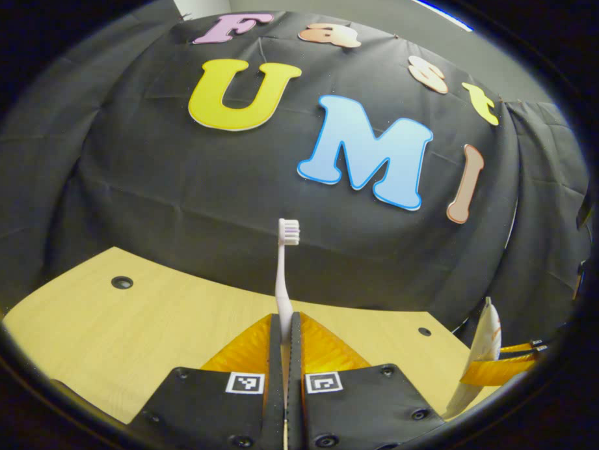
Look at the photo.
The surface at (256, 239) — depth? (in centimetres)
54.5 centimetres.
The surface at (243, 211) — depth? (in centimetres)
52.6 centimetres.
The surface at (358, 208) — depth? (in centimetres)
54.0 centimetres.
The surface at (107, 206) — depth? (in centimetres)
46.2 centimetres.
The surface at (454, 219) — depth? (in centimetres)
50.3 centimetres.
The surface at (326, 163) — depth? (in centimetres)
49.9 centimetres.
